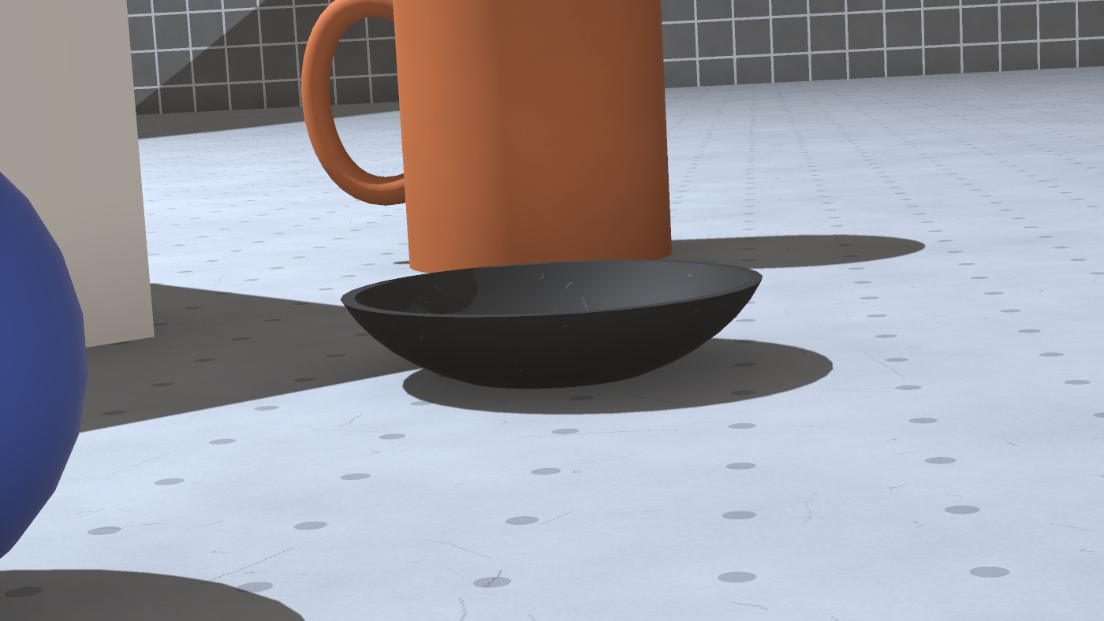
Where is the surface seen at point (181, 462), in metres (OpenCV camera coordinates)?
(-0.068, 0.028, 0.342)

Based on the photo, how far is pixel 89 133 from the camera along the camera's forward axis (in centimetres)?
48.8

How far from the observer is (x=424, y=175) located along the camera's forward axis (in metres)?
0.613

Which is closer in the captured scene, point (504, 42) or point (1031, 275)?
point (1031, 275)

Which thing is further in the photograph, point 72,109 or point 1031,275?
point 1031,275

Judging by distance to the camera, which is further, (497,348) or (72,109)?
(72,109)

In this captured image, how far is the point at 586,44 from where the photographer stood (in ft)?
1.947

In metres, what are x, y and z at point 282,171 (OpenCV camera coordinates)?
(-0.180, -0.093, 1.250)

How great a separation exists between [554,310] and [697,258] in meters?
0.178

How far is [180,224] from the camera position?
2.833ft

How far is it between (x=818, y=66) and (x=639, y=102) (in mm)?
2417

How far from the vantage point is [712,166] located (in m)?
1.069

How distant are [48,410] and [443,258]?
1.243 feet

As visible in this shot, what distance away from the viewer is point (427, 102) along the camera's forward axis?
0.607 metres

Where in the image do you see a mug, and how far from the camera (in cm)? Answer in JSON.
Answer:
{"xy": [512, 128], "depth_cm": 59.4}

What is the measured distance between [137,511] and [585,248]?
310 millimetres

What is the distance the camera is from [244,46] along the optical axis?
306.6 cm

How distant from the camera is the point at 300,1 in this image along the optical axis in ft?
9.992
